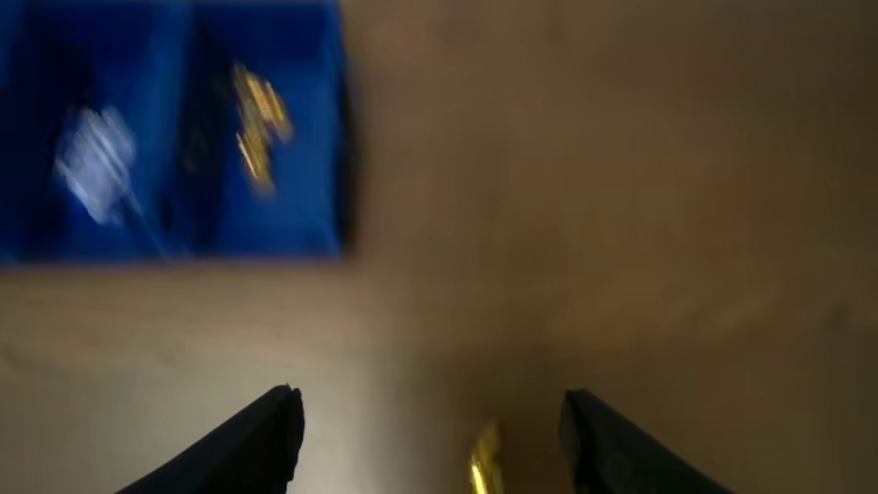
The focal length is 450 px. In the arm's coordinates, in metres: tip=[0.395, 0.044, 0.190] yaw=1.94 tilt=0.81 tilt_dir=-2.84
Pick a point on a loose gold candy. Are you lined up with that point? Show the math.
Loose gold candy: at (483, 461)
Where the gripper would land if lowered straight down: (416, 393)
Error right in the image ≈ 0.042 m
Error up in the image ≈ -0.039 m
Image right, in the arm's axes = (cos(yaw), sin(yaw)) = (cos(1.94), sin(1.94)) = (-0.361, 0.933)
Image up, in the arm's axes = (-sin(yaw), cos(yaw)) = (-0.933, -0.361)
Move = error right × image right + error up × image up = 0.042 × (-0.361, 0.933) + (-0.039) × (-0.933, -0.361) = (0.021, 0.053) m
Goal = tip + move = (0.395, 0.044) + (0.021, 0.053) = (0.416, 0.097) m
Distance to move = √(0.021² + 0.053²) = 0.057 m
Lined up (within 0.02 m)? 0.057 ≥ 0.02, so no
